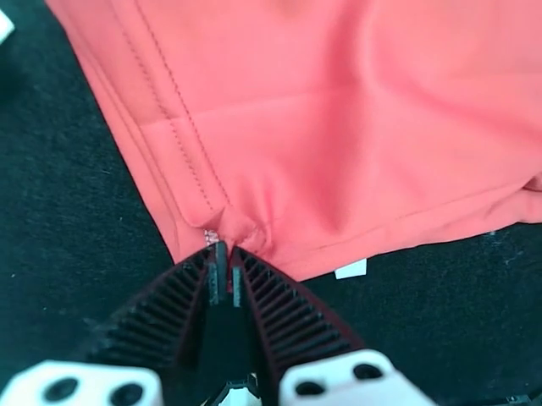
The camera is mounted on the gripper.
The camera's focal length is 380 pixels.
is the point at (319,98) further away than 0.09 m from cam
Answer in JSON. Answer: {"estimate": true}
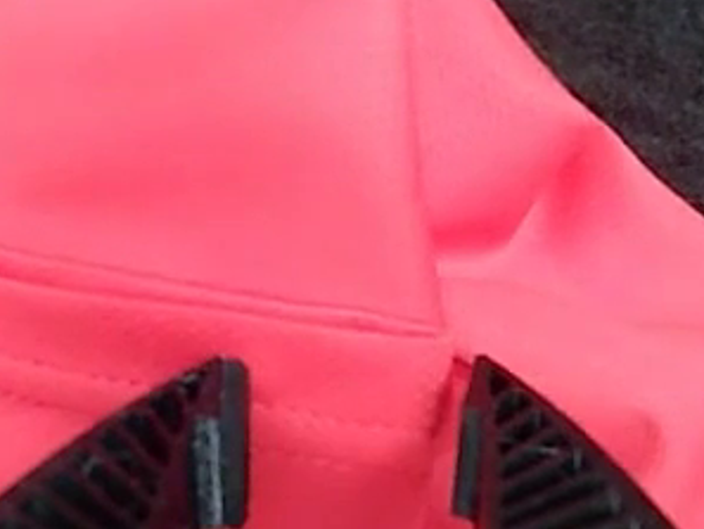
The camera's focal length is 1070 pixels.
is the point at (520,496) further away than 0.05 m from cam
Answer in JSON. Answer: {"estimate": true}
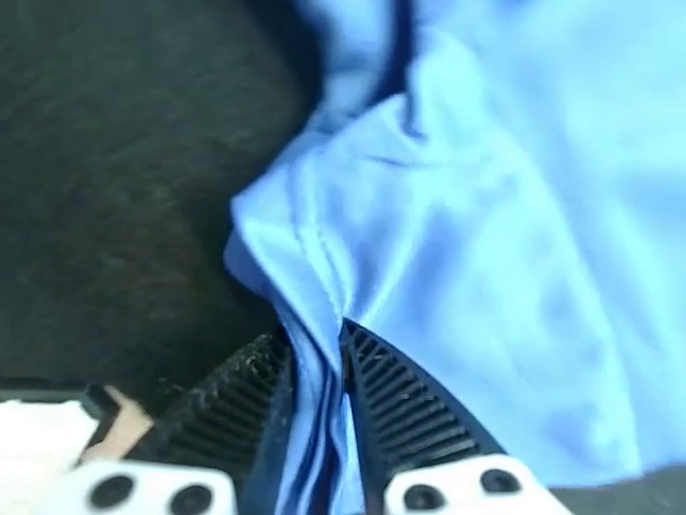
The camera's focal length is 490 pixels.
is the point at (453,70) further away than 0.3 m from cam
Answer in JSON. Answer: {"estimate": false}
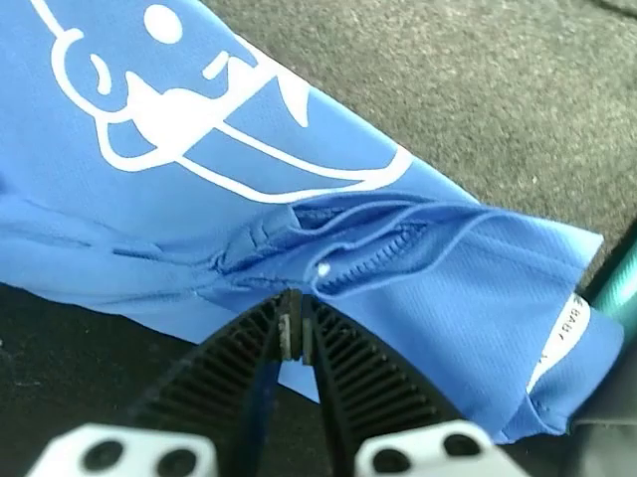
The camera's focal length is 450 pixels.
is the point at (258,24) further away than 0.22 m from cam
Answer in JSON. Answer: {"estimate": false}
